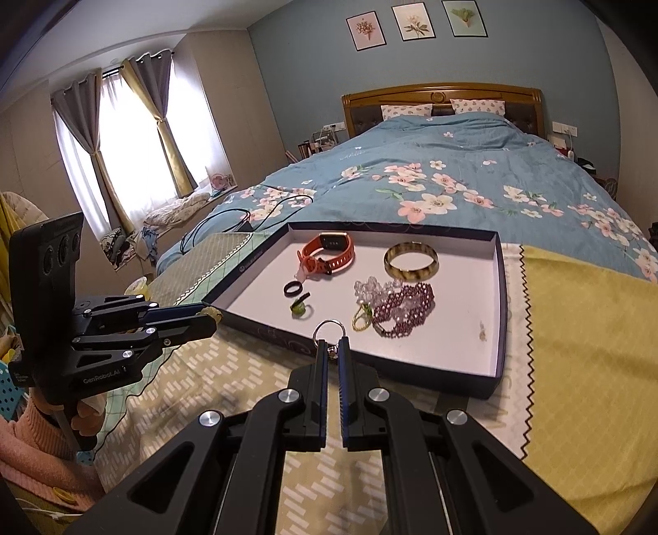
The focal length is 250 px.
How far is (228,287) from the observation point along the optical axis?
0.980 ft

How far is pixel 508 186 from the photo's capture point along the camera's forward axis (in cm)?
62.7

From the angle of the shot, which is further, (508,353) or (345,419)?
(508,353)

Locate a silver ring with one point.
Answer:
(329,331)

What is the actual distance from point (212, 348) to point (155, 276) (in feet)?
6.726

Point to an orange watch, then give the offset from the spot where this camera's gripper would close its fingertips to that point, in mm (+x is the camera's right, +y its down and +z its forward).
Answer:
[327, 251], offset (-5, -82, 213)

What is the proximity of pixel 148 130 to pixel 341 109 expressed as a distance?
1965mm

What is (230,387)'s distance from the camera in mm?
205

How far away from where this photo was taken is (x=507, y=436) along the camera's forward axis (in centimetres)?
11.4

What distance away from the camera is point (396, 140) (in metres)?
1.294

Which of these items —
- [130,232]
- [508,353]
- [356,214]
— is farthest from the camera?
[130,232]

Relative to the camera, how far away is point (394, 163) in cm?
78.1

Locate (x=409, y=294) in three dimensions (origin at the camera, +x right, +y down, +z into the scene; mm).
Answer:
(73, 9, 225)

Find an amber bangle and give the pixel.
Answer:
(411,260)

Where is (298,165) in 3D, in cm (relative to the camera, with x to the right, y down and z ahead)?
(-17.3, -65.4, 127.0)

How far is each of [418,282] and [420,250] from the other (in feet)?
0.235

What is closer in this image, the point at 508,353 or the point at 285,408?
the point at 285,408

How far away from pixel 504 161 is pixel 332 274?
104.6cm

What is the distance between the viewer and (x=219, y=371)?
8.75 inches

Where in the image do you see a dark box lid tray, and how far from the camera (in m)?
(500, 313), 0.174 m

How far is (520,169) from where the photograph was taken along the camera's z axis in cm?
71.5
